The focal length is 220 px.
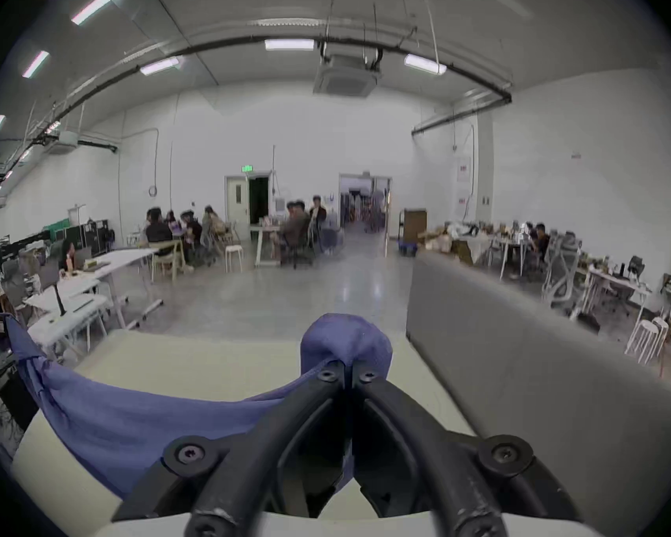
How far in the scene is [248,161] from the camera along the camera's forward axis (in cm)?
582.8

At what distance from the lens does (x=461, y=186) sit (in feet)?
21.369

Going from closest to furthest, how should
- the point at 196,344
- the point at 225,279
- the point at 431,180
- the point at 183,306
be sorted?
1. the point at 196,344
2. the point at 183,306
3. the point at 225,279
4. the point at 431,180

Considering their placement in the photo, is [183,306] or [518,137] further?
[518,137]

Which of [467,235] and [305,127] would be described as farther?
[305,127]

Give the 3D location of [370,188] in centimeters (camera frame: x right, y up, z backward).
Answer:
(110.5, 254.9, -679.8)

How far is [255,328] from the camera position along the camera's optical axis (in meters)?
2.156

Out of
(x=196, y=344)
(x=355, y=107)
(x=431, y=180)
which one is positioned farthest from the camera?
(x=431, y=180)

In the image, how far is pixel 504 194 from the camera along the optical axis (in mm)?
5396

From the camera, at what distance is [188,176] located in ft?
18.278

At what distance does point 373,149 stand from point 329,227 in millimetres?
2992

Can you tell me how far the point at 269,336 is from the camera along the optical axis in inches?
80.74

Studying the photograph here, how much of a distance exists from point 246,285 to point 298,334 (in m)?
1.561

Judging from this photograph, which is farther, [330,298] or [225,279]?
[225,279]

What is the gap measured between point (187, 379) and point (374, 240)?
6758mm

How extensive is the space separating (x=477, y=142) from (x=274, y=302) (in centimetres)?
732.2

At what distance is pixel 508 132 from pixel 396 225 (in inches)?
193.99

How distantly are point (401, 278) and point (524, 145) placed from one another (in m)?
5.645

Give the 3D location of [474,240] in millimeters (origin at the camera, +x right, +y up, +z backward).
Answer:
(2679, 533, -3746)

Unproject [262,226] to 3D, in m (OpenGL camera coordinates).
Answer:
(-1.367, 0.768, -3.988)

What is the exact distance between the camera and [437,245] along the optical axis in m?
4.062

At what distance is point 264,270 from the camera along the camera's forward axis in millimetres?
3963

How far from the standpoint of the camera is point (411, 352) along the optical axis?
1.049 m
